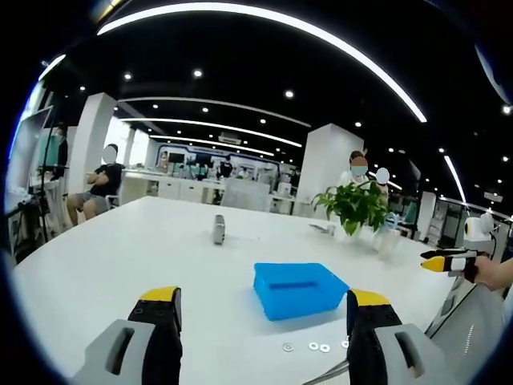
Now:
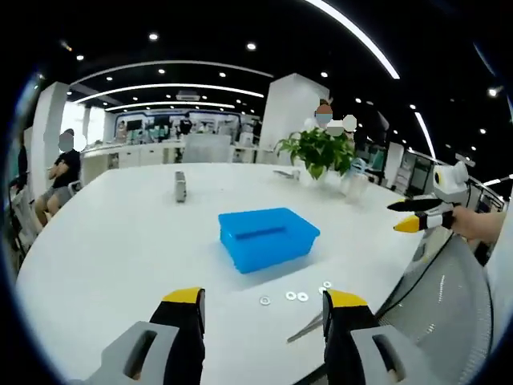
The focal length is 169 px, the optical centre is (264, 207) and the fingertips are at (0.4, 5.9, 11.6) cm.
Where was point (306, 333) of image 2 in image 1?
[323, 380]
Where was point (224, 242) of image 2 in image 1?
[257, 290]
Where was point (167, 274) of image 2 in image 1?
[197, 309]
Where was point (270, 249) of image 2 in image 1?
[301, 301]
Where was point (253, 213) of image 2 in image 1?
[287, 266]
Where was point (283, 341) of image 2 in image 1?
out of view
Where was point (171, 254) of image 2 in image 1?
[203, 292]
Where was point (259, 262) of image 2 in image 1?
[287, 312]
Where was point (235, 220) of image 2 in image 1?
[269, 270]
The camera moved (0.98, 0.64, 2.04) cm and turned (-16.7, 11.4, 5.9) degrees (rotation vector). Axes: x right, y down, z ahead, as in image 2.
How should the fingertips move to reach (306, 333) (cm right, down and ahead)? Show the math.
Same point in image 1: (323, 380)
Lens distortion: too large to triangulate
Estimated depth ≈ 16.7 cm
Right of the camera ≈ 5.4 cm
Down from the camera ≈ 16.0 cm
From the fingertips = (right, down, depth) − fingertips = (5.4, 16.0, 16.7) − (0.4, 5.9, 11.6) = (5.0, 10.1, 5.1) cm
Would closing now pinch that exact spot? no
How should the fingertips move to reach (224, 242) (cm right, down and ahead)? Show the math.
Same point in image 1: (257, 290)
Lens distortion: small
With the camera's turn undone = (257, 290) rotated by (16.7, -11.4, -5.9) degrees = (230, 238)
Shift in x = 230 − 224 = 6 px, too small to triangulate
Estimated depth ≈ 30.1 cm
Right of the camera ≈ -7.3 cm
Down from the camera ≈ 6.4 cm
From the fingertips = (right, down, depth) − fingertips = (-7.3, 6.4, 30.1) − (0.4, 5.9, 11.6) = (-7.7, 0.5, 18.5) cm
Would closing now pinch that exact spot? no
